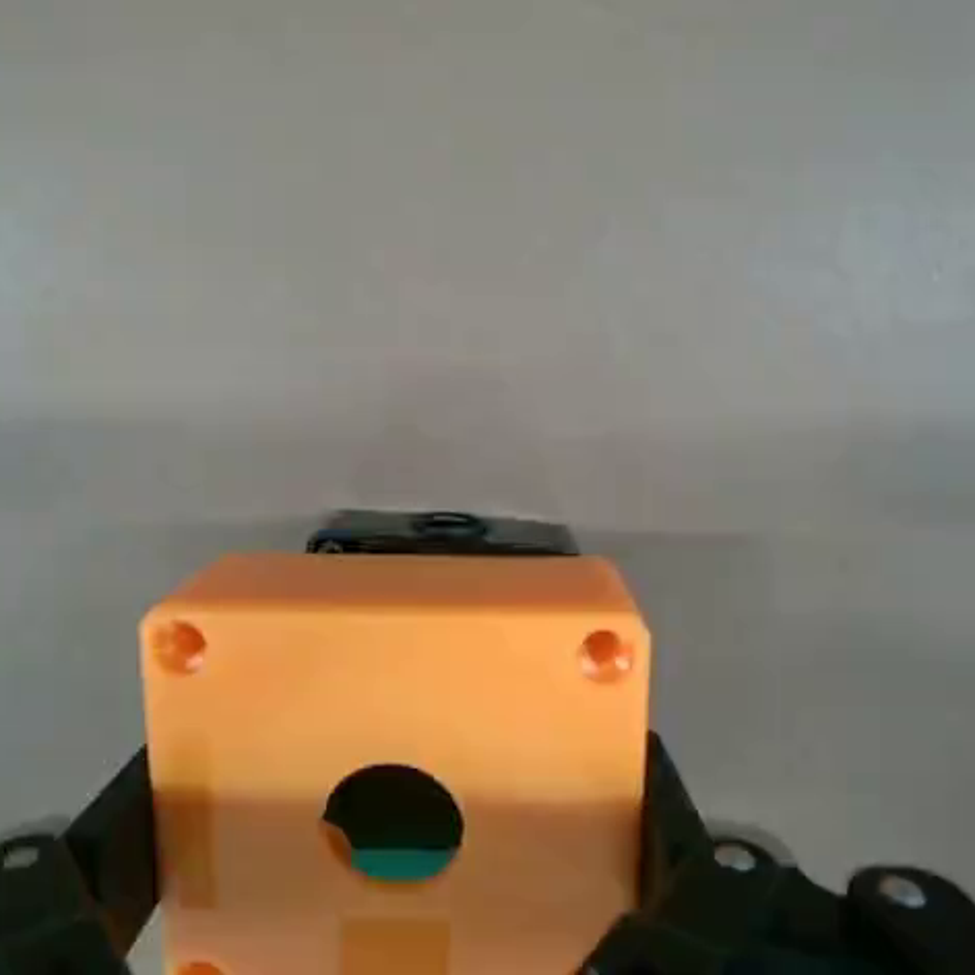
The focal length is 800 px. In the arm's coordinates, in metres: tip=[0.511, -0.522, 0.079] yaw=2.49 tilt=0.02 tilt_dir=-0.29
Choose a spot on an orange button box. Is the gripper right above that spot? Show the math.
Orange button box: pixel (393, 761)
Where the gripper would land: (411, 750)
Offset right in the picture ≈ 0.000 m
Offset up in the picture ≈ 0.014 m
Picture right, in the arm's axes = (cos(yaw), sin(yaw)) = (cos(2.49), sin(2.49)) = (-0.795, 0.606)
Picture up, in the arm's axes = (-sin(yaw), cos(yaw)) = (-0.606, -0.795)
Move = offset right × picture right + offset up × picture up = 0.000 × (-0.795, 0.606) + 0.014 × (-0.606, -0.795) = (-0.008, -0.011) m
New position = tip + move = (0.511, -0.522) + (-0.008, -0.011) = (0.503, -0.533) m
Length of the move = √((-0.008)² + (-0.011)²) = 0.014 m
Lined up (within 0.02 m)? 0.014 < 0.02, so yes
